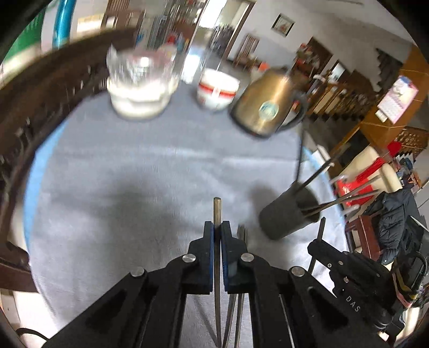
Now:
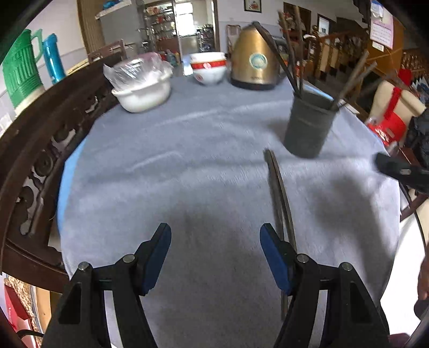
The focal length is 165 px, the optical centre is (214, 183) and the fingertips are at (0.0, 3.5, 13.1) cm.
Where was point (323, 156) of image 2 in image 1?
[287, 238]
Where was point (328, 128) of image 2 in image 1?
[300, 227]
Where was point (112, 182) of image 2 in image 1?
[83, 213]
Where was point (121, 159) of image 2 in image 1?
[96, 183]
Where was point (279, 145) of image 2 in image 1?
[254, 219]
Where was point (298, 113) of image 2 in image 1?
[281, 202]
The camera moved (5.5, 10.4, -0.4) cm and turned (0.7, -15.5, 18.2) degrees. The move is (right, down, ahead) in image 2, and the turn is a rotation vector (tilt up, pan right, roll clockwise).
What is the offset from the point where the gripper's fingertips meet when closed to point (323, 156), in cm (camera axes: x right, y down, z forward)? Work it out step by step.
In image 1: (287, 238)
Lens distortion: too large to triangulate
Estimated depth ≈ 25.7 cm
Right of the camera ≈ 20.5 cm
Down from the camera ≈ -5.2 cm
From the fingertips = (right, down, depth) - fingertips = (20.5, -5.2, 25.7) - (0.0, 3.5, 13.1) = (20.5, -8.7, 12.6) cm
Between the fingers? no
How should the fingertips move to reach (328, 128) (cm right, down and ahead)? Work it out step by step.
In image 1: (300, 227)
Lens distortion: too large to triangulate
Estimated depth ≈ 20.0 cm
Right of the camera ≈ 17.7 cm
Down from the camera ≈ -8.5 cm
From the fingertips = (right, down, depth) - fingertips = (17.7, -8.5, 20.0) - (0.0, 3.5, 13.1) = (17.7, -12.0, 6.9) cm
Between the fingers? no
